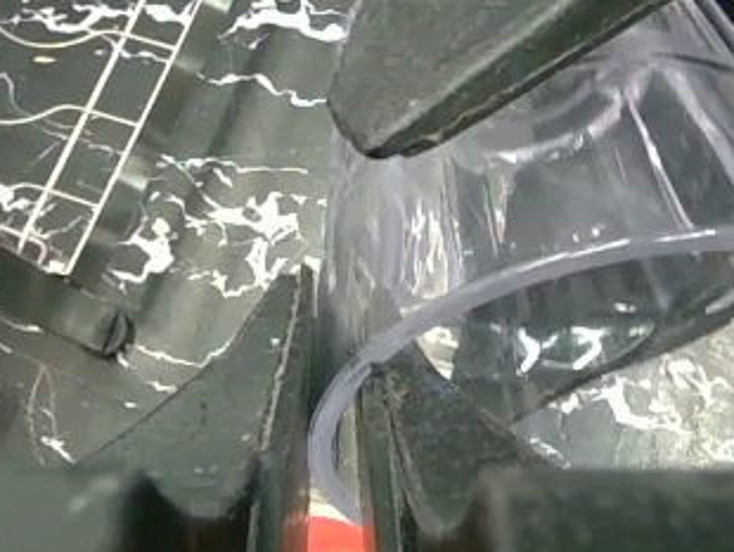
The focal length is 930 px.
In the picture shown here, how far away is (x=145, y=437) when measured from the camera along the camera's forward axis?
0.291 ft

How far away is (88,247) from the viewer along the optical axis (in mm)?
417

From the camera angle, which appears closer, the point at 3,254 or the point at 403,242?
the point at 403,242

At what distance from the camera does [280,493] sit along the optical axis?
7.1 centimetres

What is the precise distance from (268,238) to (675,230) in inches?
12.62

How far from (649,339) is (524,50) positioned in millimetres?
72

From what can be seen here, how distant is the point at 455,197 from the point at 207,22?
1.162ft

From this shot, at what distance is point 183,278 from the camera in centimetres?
41.1

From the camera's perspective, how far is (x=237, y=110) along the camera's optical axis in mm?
429

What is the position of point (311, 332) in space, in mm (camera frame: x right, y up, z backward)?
(-7, -7, -124)

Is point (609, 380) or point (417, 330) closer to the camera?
point (417, 330)

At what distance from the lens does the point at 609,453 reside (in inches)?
6.20

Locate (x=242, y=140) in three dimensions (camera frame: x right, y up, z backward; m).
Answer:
(-0.057, 0.062, -0.425)

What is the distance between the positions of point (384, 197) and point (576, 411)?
59 millimetres

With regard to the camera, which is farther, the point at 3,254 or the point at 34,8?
the point at 34,8

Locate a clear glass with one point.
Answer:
(720,162)

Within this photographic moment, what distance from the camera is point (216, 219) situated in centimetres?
41.6

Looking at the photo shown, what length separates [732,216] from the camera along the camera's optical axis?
0.341ft
